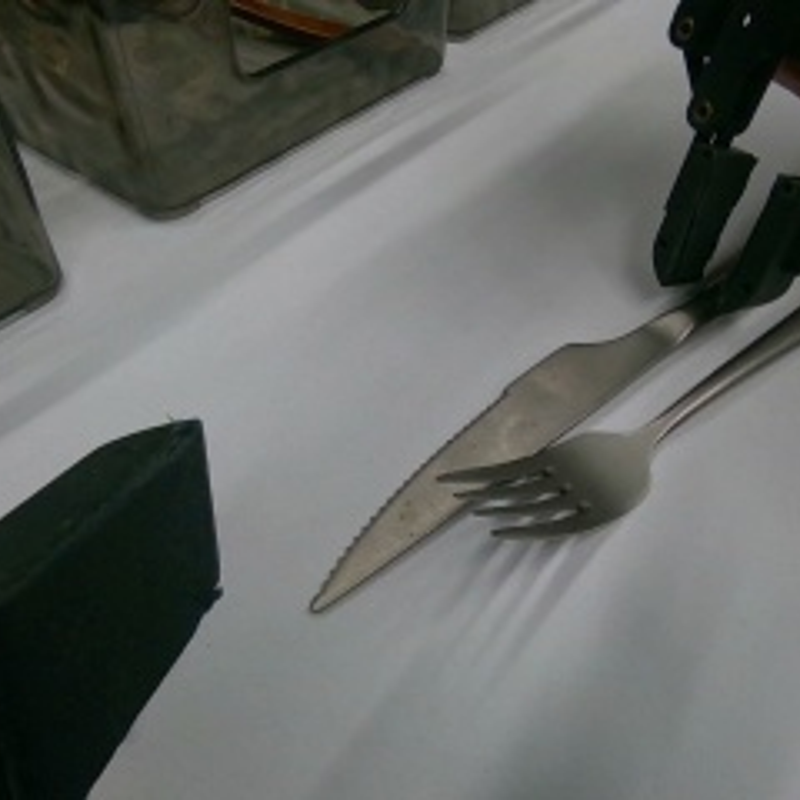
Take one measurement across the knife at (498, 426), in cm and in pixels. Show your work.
True size ≈ 1.5 cm
Edge pixels: (486, 410), (521, 455)
Size in pixels = sqrt((521 - 486)^2 + (455 - 410)^2) = 57 px
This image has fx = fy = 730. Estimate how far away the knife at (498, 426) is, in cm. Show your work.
Distance from the camera = focal length * true size / size in pixels = 730 * 1.5 / 57 = 19.2 cm
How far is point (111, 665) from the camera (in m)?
0.070
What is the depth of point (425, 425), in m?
0.180
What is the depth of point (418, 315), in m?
0.206
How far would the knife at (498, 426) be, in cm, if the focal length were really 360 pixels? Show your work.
Distance from the camera = focal length * true size / size in pixels = 360 * 1.5 / 57 = 9.5 cm
